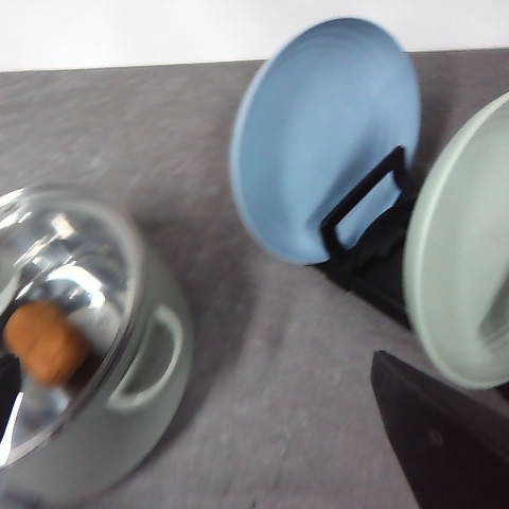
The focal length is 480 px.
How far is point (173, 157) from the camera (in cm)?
62.0
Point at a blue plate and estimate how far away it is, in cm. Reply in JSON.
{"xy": [329, 106], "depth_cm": 41.5}
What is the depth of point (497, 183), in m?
0.325
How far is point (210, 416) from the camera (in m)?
0.419
